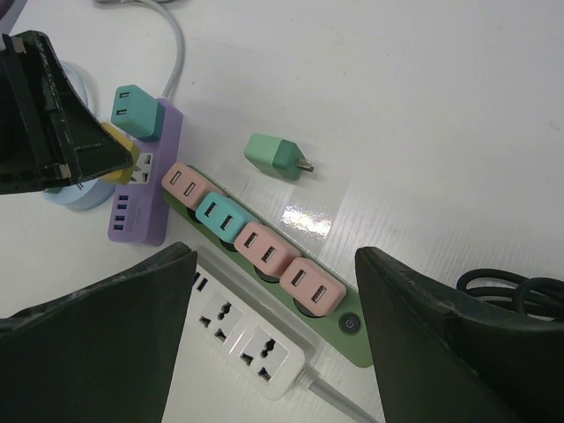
To line the gripper up with the yellow plug near (x=118, y=176), it needs to move 0.142 m left.
Between the teal plug near (x=278, y=158) and the round blue socket, the closer to the fingers is the teal plug.
Only counting the approach direction, the yellow plug near (x=118, y=176) is forward of the fingertip plane by 0.137 m.
